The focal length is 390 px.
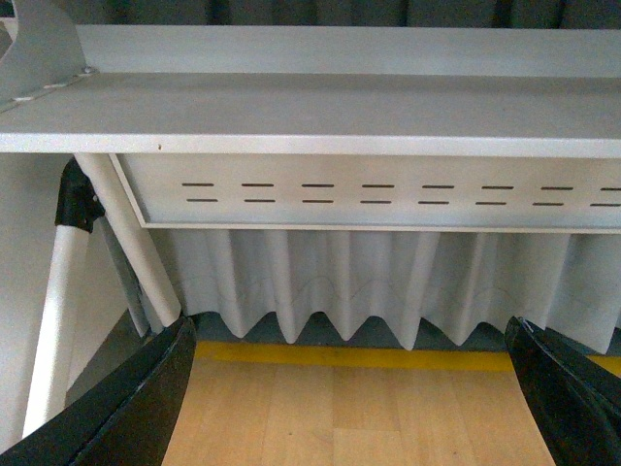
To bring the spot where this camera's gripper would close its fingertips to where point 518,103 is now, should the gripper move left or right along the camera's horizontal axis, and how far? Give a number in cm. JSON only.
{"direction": "right", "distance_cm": 23.0}

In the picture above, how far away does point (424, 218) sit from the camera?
56.8cm

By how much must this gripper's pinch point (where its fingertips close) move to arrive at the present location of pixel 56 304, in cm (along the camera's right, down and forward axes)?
(-31.0, 5.7, 35.4)

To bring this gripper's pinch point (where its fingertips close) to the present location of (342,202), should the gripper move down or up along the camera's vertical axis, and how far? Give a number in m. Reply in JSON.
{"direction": "up", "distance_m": 0.073}

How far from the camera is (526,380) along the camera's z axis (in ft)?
0.30

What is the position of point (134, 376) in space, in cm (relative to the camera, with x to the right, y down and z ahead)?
(-3.5, 2.7, 7.6)

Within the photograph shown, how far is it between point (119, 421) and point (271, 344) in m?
0.76

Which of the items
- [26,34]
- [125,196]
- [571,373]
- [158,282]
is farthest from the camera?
[158,282]

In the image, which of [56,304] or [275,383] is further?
[275,383]

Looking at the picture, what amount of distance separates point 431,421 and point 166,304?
49.8 cm

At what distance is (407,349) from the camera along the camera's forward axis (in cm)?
77.5

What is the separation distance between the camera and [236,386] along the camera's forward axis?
0.72 meters

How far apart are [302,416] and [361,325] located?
0.22m

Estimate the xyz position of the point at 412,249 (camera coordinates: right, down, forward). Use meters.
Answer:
(0.187, 0.021, 0.704)

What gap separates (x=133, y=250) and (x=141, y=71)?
0.833 ft

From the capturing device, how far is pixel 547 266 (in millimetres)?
658

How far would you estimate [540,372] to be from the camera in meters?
0.08

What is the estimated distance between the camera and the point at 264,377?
0.74m

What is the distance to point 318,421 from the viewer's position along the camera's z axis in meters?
0.67

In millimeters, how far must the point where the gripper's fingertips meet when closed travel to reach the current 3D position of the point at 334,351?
714

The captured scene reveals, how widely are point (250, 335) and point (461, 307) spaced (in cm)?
42.0

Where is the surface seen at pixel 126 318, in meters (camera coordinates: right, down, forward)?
(-0.354, 0.155, 0.743)

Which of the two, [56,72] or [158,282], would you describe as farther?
[158,282]

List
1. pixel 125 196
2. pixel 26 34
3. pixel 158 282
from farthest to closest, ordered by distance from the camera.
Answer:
1. pixel 158 282
2. pixel 125 196
3. pixel 26 34

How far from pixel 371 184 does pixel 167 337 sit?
18.50 inches

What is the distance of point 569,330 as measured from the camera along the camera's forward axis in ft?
2.21

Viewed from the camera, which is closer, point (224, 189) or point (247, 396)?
point (224, 189)
